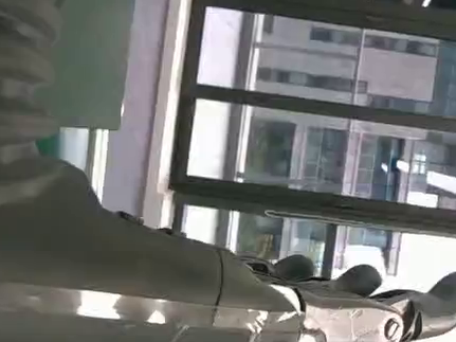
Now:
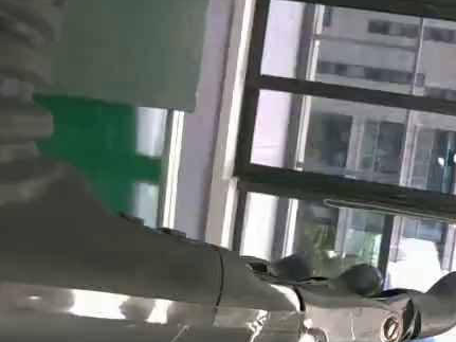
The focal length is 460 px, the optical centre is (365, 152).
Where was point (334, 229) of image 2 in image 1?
[279, 239]
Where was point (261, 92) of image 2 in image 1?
[198, 102]
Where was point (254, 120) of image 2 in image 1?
[190, 130]
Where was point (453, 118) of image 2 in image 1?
[394, 126]
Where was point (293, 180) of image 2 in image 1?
[233, 191]
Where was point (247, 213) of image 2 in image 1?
[184, 226]
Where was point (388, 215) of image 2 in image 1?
[333, 224]
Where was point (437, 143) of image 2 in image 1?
[380, 149]
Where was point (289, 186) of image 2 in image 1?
[229, 198]
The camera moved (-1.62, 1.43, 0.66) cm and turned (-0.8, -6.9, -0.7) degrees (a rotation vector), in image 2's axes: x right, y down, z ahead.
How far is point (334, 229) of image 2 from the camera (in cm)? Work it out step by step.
Same point in image 1: (279, 239)
Lens distortion: small
With the camera's turn undone = (279, 239) rotated by (0.8, 6.9, 0.7) degrees = (334, 230)
Parallax in y = 230 − 229 = 1 px, too small to triangulate
Depth by eye ≈ 280.8 cm
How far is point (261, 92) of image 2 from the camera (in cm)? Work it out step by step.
Same point in image 1: (198, 102)
Lens distortion: small
With the camera's turn undone = (198, 102) rotated by (0.8, 6.9, 0.7) degrees = (259, 96)
Parallax in y = 96 − 92 = 4 px, too small to triangulate
Depth by eye ≈ 281.8 cm
